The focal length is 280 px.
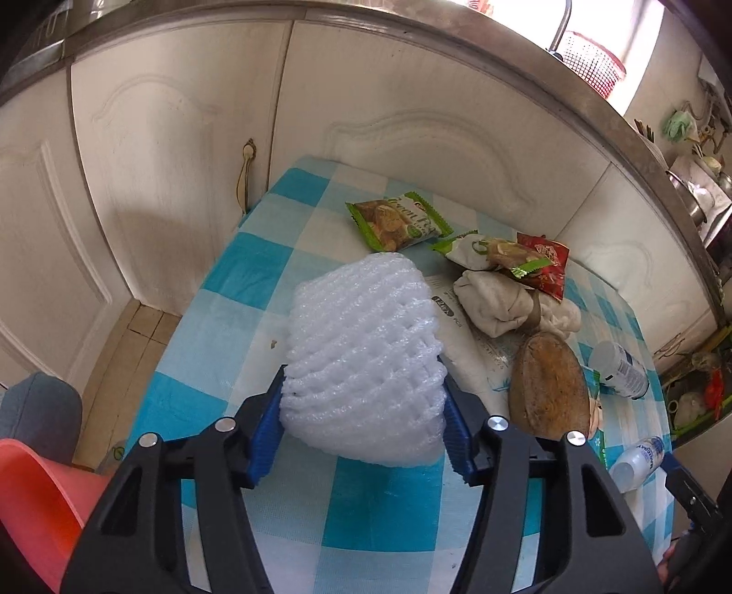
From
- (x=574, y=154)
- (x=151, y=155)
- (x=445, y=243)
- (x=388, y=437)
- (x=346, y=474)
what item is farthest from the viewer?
(x=151, y=155)

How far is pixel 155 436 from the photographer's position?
0.200 feet

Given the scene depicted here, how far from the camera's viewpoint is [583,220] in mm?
294

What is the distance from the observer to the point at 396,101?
0.758 ft

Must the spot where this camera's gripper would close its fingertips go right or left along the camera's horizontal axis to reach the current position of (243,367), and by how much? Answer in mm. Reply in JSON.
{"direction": "left", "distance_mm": 59}

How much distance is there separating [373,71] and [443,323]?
0.245 m

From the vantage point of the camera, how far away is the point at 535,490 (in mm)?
118

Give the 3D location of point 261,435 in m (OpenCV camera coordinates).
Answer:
(-0.030, 0.041, 0.074)

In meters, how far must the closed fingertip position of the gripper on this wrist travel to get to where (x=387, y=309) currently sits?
0.041

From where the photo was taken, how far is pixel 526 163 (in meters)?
0.257

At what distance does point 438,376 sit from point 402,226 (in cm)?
14.2

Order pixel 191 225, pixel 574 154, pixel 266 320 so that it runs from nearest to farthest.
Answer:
1. pixel 266 320
2. pixel 574 154
3. pixel 191 225

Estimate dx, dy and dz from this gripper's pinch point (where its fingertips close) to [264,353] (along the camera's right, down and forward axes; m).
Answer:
(-0.050, -0.006, 0.006)

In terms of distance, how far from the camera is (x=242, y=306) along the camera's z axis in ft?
0.491

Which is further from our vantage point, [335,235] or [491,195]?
[491,195]

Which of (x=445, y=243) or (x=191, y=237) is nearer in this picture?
(x=445, y=243)

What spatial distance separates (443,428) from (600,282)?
44.7 centimetres

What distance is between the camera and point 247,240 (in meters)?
0.182

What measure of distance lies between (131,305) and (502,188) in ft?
2.979

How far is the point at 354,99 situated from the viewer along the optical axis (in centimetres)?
23.5

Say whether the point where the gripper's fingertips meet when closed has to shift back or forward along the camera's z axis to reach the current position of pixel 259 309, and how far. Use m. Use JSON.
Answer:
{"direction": "forward", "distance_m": 0.021}

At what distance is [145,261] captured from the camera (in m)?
0.468

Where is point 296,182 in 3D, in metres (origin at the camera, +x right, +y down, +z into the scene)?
(-0.061, -0.109, 0.243)

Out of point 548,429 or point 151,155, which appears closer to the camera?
point 548,429

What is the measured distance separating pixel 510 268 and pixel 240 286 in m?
0.162

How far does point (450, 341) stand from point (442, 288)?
0.157ft

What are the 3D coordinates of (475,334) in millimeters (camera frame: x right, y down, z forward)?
(72, 23, 168)
